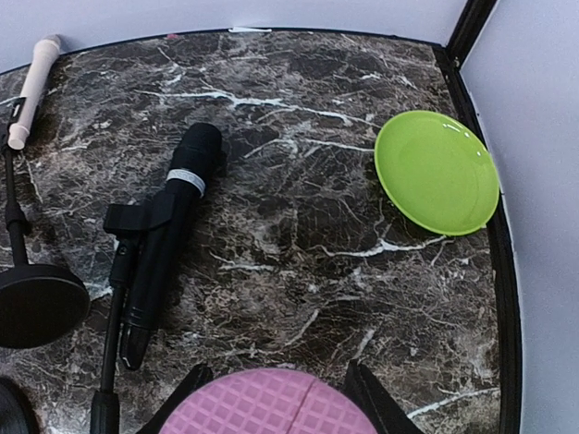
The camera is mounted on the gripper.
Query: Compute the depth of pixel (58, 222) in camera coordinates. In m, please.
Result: 0.292 m.
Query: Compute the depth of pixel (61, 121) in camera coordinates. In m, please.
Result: 0.345 m.
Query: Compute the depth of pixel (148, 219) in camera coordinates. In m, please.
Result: 0.252 m.
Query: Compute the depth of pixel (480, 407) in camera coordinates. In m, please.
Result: 0.233 m.
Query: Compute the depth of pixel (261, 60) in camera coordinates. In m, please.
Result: 0.381 m.
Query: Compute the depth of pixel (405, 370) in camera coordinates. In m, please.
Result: 0.249 m.
